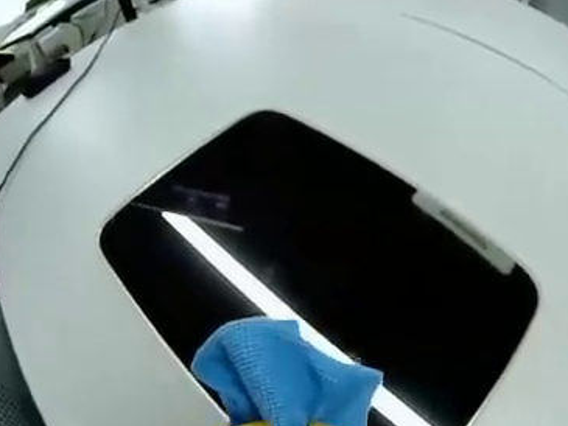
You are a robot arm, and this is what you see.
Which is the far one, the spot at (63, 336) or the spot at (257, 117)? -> The spot at (257, 117)
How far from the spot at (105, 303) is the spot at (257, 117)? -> 0.168 m
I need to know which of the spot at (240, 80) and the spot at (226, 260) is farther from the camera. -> The spot at (240, 80)
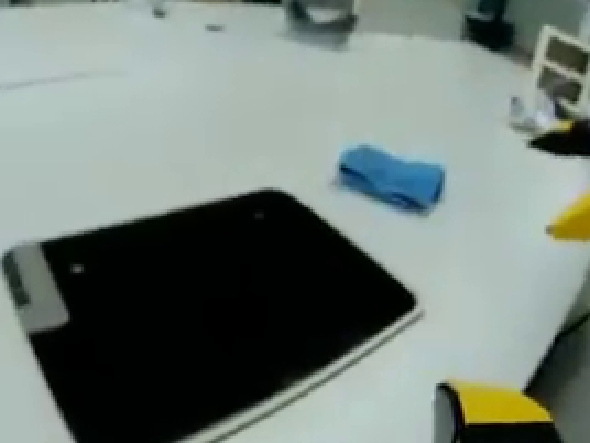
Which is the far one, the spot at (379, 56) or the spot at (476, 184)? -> The spot at (379, 56)
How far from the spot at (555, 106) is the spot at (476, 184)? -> 0.443 m
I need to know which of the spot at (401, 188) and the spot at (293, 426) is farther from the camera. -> The spot at (401, 188)
